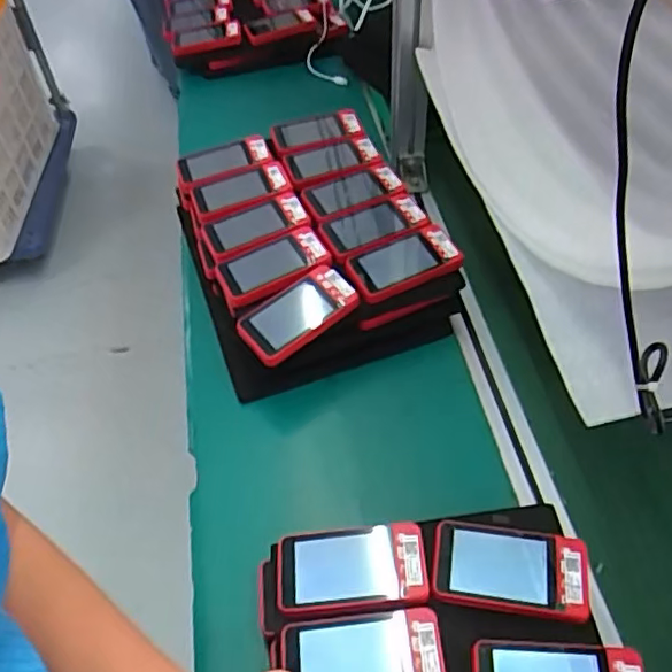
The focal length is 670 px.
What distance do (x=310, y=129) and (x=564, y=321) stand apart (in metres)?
0.50

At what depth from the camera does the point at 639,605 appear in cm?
63.3

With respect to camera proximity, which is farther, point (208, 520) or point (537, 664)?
point (208, 520)

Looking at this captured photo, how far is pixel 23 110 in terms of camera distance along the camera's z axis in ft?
6.14

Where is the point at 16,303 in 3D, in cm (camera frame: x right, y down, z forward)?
(-87.2, -8.9, 184.5)

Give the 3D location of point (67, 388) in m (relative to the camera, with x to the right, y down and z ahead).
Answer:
(-0.711, 0.138, 1.797)

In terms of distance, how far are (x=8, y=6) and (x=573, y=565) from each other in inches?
73.04

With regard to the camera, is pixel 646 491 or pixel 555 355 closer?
pixel 555 355

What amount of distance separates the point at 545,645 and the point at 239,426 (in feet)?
1.18

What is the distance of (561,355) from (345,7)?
3.027ft

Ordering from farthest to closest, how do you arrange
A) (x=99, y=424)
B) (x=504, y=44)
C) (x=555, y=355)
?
1. (x=99, y=424)
2. (x=504, y=44)
3. (x=555, y=355)

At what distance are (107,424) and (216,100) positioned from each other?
938mm

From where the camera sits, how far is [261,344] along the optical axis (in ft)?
2.21

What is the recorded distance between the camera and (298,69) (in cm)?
113.6

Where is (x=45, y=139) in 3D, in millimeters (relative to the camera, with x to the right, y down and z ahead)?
(-870, -589, 1995)

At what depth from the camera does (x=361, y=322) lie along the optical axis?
0.72m

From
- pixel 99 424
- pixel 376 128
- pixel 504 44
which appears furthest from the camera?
pixel 99 424

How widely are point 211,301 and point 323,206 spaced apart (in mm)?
183

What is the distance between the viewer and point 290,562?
571 mm

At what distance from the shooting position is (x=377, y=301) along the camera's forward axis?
2.344 ft

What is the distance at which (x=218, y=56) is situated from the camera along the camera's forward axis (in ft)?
3.72

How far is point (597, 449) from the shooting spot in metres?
0.72
